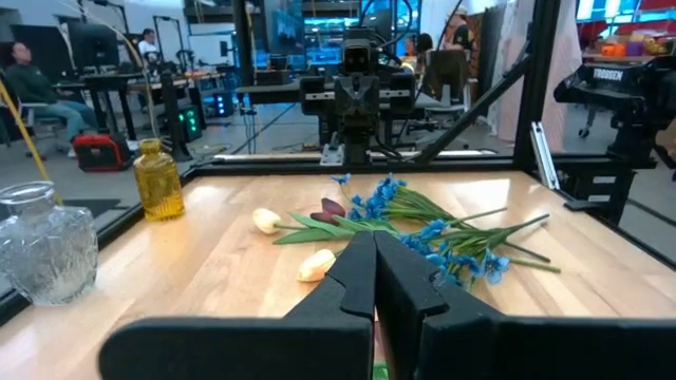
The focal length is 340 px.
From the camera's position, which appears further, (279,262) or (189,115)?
(189,115)

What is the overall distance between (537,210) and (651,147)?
1.288 feet

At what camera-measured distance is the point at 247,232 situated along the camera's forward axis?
1.669ft

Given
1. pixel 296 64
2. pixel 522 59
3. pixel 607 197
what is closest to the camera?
pixel 522 59

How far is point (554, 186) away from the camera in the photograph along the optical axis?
64.5 centimetres

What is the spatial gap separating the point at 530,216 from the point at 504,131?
4112mm

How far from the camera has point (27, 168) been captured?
3649mm

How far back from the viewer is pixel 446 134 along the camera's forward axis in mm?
728

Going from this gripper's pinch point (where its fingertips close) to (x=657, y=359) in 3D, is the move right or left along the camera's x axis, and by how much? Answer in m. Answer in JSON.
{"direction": "right", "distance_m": 0.022}

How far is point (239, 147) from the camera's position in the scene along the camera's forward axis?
4.152m

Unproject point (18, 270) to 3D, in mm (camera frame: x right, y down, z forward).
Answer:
(-313, 75, 330)

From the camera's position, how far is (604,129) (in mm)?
4404

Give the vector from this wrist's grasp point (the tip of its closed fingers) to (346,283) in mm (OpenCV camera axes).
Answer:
(-9, -1, -39)

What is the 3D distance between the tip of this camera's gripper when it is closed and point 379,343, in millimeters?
223

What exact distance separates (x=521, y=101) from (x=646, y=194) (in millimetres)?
2939

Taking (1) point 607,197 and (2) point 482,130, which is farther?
(2) point 482,130

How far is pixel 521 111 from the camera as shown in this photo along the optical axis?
0.714 m

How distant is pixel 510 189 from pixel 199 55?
534.3 cm

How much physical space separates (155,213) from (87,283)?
184 millimetres

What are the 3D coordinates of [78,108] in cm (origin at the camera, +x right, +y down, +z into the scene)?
(-314.3, -102.2, 406.4)

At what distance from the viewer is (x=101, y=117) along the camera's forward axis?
3.858 metres

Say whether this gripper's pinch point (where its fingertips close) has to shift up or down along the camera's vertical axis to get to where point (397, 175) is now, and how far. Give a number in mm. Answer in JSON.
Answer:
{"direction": "up", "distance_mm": 57}

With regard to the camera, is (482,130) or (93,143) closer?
(93,143)

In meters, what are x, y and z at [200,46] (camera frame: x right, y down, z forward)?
(-2.045, -2.132, 4.953)

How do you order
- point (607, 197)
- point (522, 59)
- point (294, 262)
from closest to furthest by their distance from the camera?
point (294, 262) → point (522, 59) → point (607, 197)

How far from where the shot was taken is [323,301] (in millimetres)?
63

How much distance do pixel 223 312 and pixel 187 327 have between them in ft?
1.135
